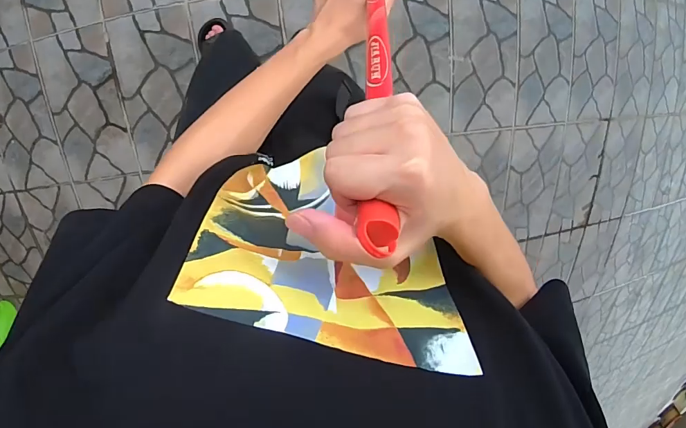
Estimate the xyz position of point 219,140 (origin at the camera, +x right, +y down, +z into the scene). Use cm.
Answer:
(-11.5, -6.9, 38.3)

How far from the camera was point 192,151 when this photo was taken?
1.214 feet

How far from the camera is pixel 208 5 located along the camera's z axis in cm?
119.4

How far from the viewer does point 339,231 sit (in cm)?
23.2

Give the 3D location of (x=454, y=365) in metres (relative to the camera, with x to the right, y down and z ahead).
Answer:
(0.073, 0.094, 0.250)

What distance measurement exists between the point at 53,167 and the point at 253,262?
59.94 inches

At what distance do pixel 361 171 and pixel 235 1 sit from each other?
1251 mm

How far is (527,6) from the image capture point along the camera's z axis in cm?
139.4

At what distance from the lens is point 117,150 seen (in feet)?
4.531

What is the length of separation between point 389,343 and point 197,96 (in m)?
0.554

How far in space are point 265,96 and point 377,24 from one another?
13.3cm

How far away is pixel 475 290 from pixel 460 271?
0.024 meters

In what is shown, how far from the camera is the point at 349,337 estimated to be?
0.240 m

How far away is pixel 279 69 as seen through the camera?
41.2 centimetres

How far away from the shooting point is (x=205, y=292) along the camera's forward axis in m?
0.225

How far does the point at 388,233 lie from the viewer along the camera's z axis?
22.7cm

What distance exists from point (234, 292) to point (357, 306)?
0.085m

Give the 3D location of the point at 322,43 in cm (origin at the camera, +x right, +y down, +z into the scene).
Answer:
(-1.8, -18.4, 43.5)
